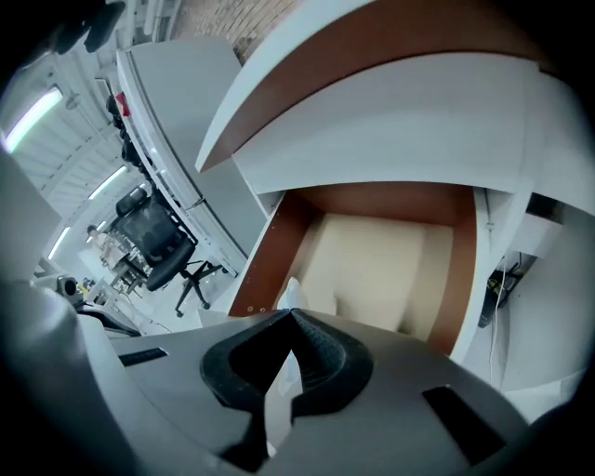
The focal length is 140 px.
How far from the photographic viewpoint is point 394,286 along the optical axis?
0.170 meters

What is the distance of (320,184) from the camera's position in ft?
0.471

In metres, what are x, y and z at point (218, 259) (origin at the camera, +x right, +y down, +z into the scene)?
(-0.629, 0.167, 1.067)

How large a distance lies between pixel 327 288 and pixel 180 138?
686 mm

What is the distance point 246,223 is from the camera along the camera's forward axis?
2.103 ft

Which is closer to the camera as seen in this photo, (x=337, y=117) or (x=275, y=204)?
(x=337, y=117)

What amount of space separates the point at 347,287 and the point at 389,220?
5.32 inches

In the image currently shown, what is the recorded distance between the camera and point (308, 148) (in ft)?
0.376

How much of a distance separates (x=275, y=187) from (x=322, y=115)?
0.124 m

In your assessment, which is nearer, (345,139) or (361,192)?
(345,139)

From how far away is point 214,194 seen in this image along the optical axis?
1.686ft

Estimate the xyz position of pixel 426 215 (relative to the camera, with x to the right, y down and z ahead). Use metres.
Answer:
(0.194, -0.036, 0.163)

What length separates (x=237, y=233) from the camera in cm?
61.6

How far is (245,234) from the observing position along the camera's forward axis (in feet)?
2.124

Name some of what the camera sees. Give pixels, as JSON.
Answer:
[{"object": "office chair", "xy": [157, 243]}]

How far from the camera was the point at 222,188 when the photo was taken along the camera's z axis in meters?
0.533

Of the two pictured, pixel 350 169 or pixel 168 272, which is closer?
pixel 350 169

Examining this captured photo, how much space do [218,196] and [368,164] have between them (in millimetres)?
585
